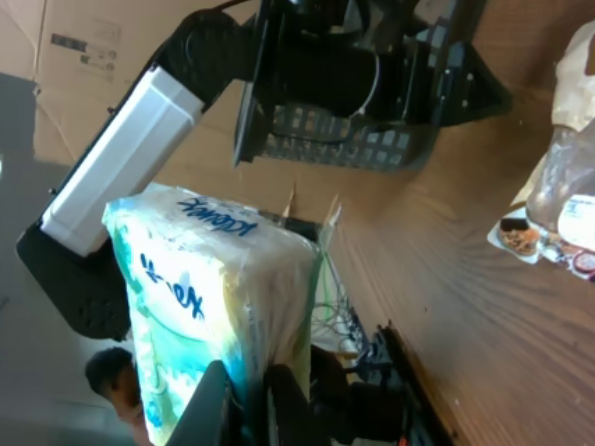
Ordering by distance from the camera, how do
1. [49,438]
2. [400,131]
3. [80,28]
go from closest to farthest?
[400,131] < [80,28] < [49,438]

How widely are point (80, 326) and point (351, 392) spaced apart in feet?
1.007

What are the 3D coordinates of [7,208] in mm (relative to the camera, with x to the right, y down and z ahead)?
(-1738, -88, 2569)

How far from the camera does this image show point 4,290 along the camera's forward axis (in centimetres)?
276.1

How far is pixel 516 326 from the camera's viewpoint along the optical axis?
1.448 feet

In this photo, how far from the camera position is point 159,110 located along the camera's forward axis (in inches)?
14.39

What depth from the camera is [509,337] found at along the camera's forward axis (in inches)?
17.55

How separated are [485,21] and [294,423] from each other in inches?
27.42

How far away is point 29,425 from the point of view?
3.160m

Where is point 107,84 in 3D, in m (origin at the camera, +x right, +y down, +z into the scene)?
(-0.346, -0.253, 0.797)

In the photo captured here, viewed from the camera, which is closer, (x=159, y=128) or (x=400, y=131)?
(x=159, y=128)

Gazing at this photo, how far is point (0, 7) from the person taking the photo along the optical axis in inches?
28.77

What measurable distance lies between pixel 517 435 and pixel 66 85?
843mm

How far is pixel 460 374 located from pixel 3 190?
2799mm

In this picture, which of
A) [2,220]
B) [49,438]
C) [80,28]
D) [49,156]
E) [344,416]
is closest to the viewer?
[344,416]

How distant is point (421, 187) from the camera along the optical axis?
27.74 inches

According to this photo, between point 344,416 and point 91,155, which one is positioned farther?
point 344,416

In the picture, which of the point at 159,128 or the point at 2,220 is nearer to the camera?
the point at 159,128

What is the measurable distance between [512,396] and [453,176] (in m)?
0.296

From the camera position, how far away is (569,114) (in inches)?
15.53

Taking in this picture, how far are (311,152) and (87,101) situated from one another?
0.461 m

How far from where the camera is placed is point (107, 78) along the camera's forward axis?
0.794 meters

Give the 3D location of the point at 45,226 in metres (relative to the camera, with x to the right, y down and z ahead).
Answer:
(-0.224, 0.003, 0.384)
